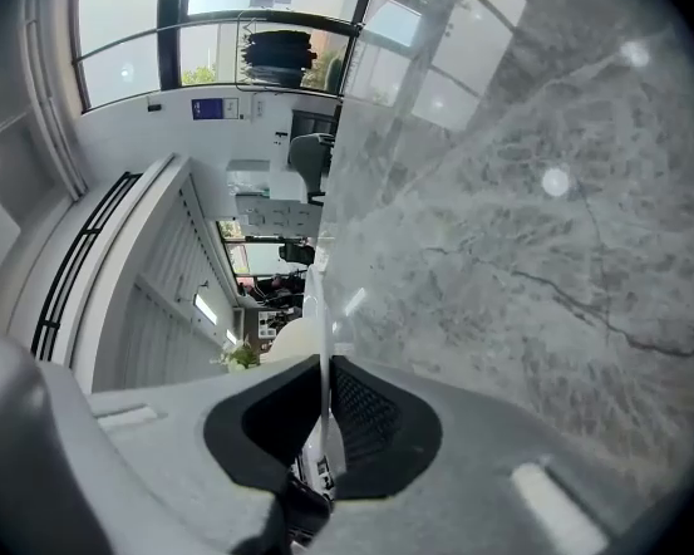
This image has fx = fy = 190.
How far does the camera sit from the point at (x=240, y=330)? (in feet)

around 16.9 feet

Tell me the distance from the camera to the point at (x=454, y=328). (in feet)

around 0.5 feet

distance from camera to the point at (x=285, y=176)? (in feet)

around 8.0 feet

Which is the more faraway one, the point at (x=464, y=107) or the point at (x=232, y=211)?

the point at (x=232, y=211)

Length of the straight line joining the point at (x=187, y=338) and the point at (x=240, y=330)? (in feet)

around 7.8 feet

what is distance of the point at (x=326, y=255) to the camera
(in feet)

around 1.6 feet

